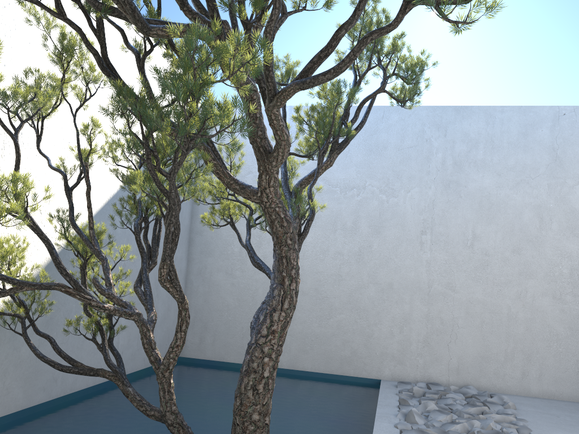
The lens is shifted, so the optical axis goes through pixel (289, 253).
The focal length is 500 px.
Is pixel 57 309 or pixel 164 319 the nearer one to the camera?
pixel 57 309

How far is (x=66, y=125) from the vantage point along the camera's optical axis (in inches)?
132

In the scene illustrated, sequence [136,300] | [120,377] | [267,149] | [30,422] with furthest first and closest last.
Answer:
[136,300] → [30,422] → [120,377] → [267,149]

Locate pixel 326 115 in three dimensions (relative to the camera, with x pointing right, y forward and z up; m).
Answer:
(0.18, 2.48, 0.68)

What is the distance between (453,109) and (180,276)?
10.7 ft

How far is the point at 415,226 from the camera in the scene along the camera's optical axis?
4.96 meters

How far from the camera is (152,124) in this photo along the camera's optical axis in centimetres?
174

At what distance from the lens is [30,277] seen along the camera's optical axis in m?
2.70

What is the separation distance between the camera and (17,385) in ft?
10.1

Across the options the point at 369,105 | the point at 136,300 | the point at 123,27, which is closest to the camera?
the point at 369,105

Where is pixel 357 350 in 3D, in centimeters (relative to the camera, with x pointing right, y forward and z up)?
(68, 500, -97)

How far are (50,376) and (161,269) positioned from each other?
1929 mm

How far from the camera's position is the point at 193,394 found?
4003 millimetres

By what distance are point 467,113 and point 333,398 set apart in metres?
3.02

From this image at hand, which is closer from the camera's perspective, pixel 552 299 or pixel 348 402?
pixel 348 402

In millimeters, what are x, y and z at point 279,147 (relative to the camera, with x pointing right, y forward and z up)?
(-43, 2061, 435)

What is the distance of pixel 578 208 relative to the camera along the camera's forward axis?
466 centimetres

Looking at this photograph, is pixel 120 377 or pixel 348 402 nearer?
pixel 120 377

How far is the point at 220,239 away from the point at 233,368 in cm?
137

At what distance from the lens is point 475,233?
484 centimetres

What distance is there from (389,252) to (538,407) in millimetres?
1876

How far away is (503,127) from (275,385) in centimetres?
328

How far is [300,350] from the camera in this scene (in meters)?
5.13
